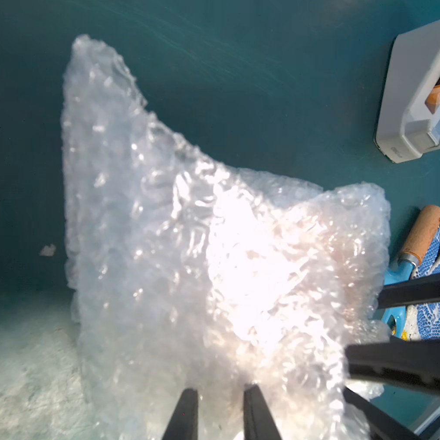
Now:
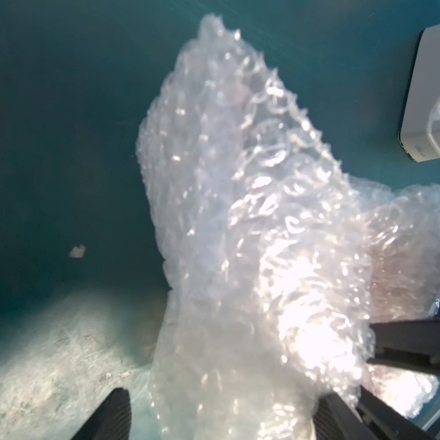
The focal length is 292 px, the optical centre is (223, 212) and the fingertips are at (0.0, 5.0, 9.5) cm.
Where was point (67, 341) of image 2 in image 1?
[39, 334]
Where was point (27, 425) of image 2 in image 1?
[1, 413]
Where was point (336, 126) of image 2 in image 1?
[308, 132]
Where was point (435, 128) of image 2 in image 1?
[409, 130]
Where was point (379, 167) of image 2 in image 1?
[355, 169]
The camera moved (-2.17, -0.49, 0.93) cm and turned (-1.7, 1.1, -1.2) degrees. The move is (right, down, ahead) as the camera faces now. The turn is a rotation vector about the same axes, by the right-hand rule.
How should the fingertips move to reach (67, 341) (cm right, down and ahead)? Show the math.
Same point in image 1: (39, 334)
Lens distortion: small
Corrected for the turn = (39, 334) rotated by (1.7, -1.1, 1.2) degrees = (31, 321)
Parallax in x = 31 - 67 = -36 px
Pixels from centre = 31 - 223 = -192 px
Depth = (focal length · move right - pixels from centre · move ahead) / parallax = (292 · (-2.17) - (-192) · 0.93) / (-36) = (-633.64 - (-178.56)) / (-36) = -455.08 / (-36) = 12.6 cm
Right of the camera ≈ -6.7 cm
Down from the camera ≈ 5.2 cm
From the fingertips = (right, down, depth) - fingertips = (-6.7, 5.2, 12.6) - (0.0, 5.0, 9.5) = (-6.7, 0.2, 3.1) cm
Is that point where the fingertips would close? no
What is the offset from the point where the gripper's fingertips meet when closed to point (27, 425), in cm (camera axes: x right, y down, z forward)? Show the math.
Same point in image 1: (1, 413)
Lens distortion: small
Corrected for the turn = (1, 413) rotated by (1.7, -1.1, 1.2) degrees = (-8, 399)
Parallax in x = -8 - 27 = -35 px
Pixels from centre = -8 - 223 = -231 px
Depth = (focal length · move right - pixels from centre · move ahead) / parallax = (292 · (-2.17) - (-231) · 0.93) / (-35) = (-633.64 - (-214.83)) / (-35) = -418.81 / (-35) = 12.0 cm
Right of the camera ≈ -8.1 cm
Down from the camera ≈ 8.2 cm
From the fingertips = (right, down, depth) - fingertips = (-8.1, 8.2, 12.0) - (0.0, 5.0, 9.5) = (-8.1, 3.2, 2.5) cm
Is that point where the fingertips would close? no
